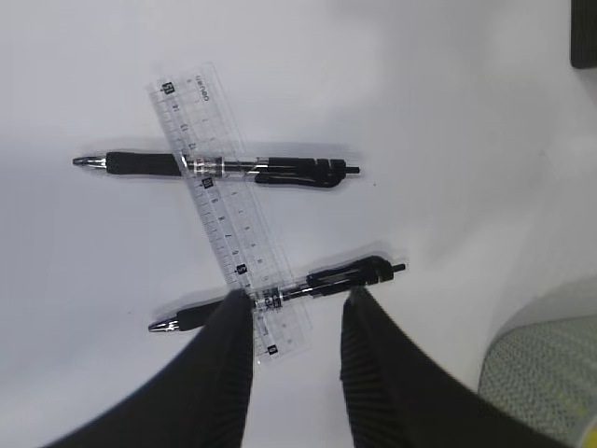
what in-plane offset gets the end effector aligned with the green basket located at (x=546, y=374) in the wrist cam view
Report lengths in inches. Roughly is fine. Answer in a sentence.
In the wrist camera view, aligning the jaws with the green basket located at (x=546, y=374) takes a move of 5 in to the right and 4 in down.
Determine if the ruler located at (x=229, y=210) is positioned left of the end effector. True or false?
true
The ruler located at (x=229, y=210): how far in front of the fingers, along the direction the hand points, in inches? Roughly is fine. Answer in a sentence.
Depth-wise, along the approach, the ruler located at (x=229, y=210) lies in front of the fingers by 5 in.
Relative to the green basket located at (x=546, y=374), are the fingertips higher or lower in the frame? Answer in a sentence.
In the frame, the fingertips appear higher than the green basket located at (x=546, y=374).
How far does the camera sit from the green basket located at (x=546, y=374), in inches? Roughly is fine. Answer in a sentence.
The z-distance from the camera to the green basket located at (x=546, y=374) is 9 in.
